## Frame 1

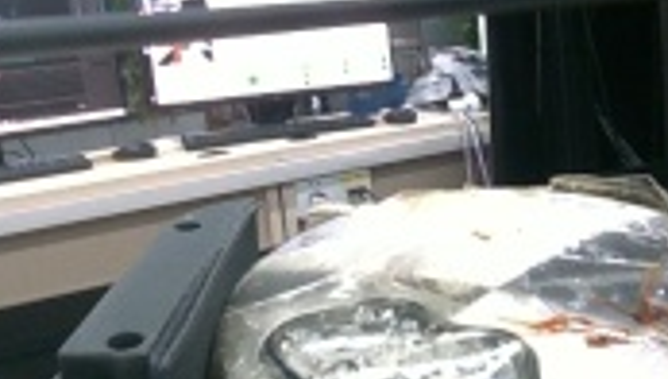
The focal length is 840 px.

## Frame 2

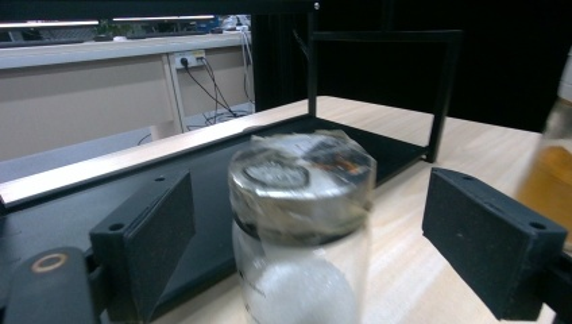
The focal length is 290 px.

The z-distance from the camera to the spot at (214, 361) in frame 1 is 8.4 centimeters.
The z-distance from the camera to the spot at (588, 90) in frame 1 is 135.3 centimeters.
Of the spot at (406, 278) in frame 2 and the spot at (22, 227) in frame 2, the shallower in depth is the spot at (406, 278) in frame 2.
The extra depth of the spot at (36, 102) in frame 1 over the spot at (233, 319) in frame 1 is 170.2 centimeters.
